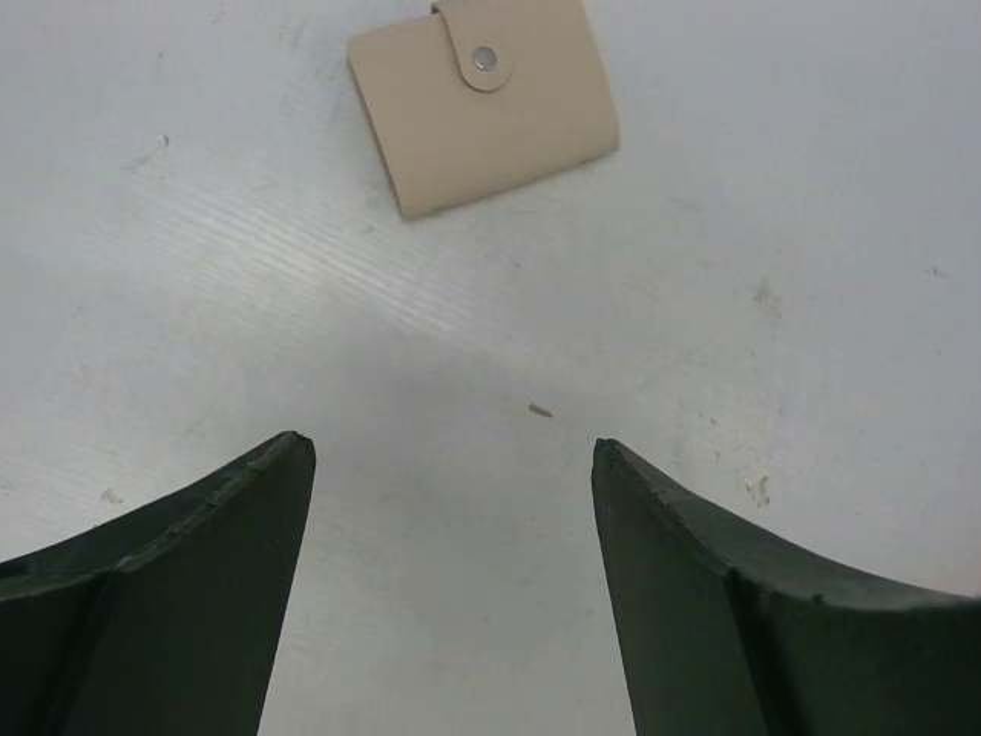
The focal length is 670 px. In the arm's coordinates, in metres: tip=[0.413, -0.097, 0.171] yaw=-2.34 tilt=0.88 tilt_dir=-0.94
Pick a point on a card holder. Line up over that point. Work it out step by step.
Card holder: at (482, 75)
Spot straight below the gripper: (392, 402)
Offset right in the image ≈ 0.035 m
Offset up in the image ≈ 0.139 m
Image right, in the arm's axes = (cos(yaw), sin(yaw)) = (cos(-2.34), sin(-2.34)) = (-0.696, -0.718)
Image up, in the arm's axes = (-sin(yaw), cos(yaw)) = (0.718, -0.696)
Move = offset right × image right + offset up × image up = 0.035 × (-0.696, -0.718) + 0.139 × (0.718, -0.696) = (0.075, -0.122) m
Target = tip + move = (0.413, -0.097) + (0.075, -0.122) = (0.488, -0.219) m
Distance to move = √(0.075² + (-0.122)²) = 0.143 m
Lined up before moving (within 0.02 m)? 0.143 ≥ 0.02, so no
